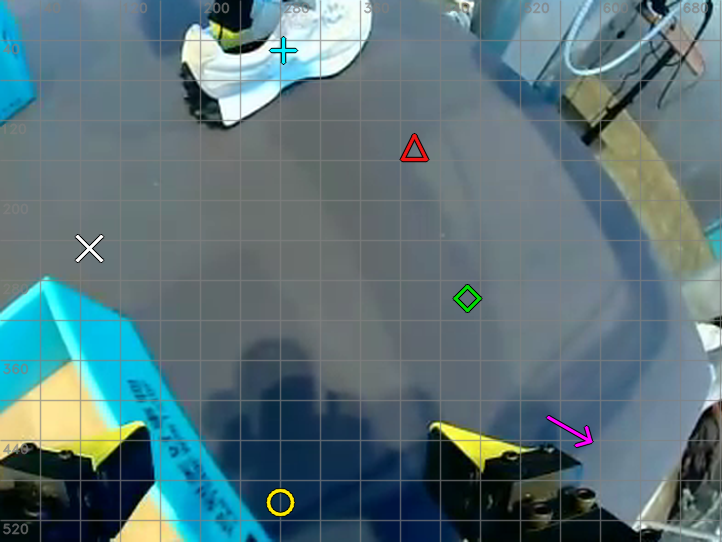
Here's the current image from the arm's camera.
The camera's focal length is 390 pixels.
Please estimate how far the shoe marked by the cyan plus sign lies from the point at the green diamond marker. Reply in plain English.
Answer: Straight-line distance, the shoe marked by the cyan plus sign to the point at the green diamond marker: 33.0 centimetres.
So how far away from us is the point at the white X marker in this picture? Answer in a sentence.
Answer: Relative to the camera, the point at the white X marker sits at a depth of 34.2 centimetres.
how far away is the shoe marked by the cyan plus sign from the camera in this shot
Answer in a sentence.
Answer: In this image, the depth of the shoe marked by the cyan plus sign is roughly 37.1 centimetres.
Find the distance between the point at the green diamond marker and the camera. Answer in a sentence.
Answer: The point at the green diamond marker sits 39.7 centimetres from the camera.
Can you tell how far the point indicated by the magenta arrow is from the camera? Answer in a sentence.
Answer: The point indicated by the magenta arrow has a depth from the camera of 37.5 centimetres.
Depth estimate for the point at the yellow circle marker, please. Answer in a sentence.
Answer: The distance between the lens and the point at the yellow circle marker is 30.5 centimetres.
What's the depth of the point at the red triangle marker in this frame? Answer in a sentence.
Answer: The scene depth at the point at the red triangle marker is 44.5 centimetres.
